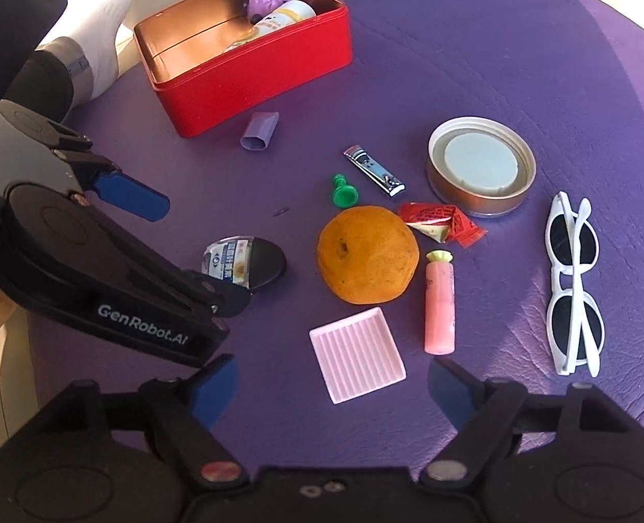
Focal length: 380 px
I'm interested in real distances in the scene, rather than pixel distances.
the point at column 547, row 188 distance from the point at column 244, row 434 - 265 millimeters
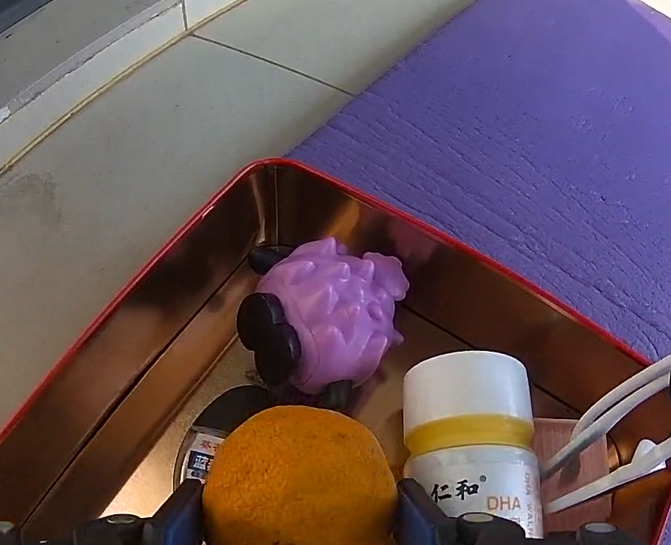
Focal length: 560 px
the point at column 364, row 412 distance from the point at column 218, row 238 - 87 millimeters
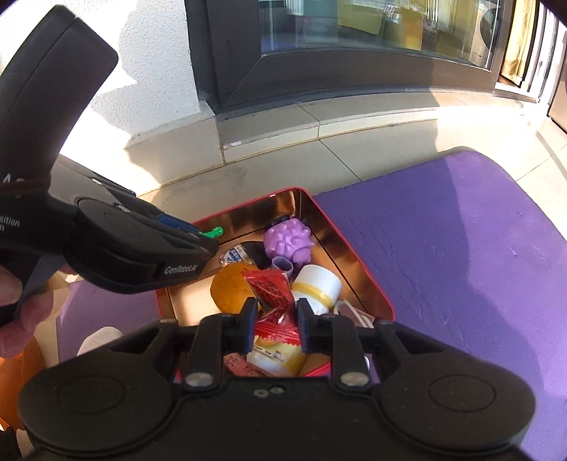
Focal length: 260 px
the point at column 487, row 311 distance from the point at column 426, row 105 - 565 millimeters
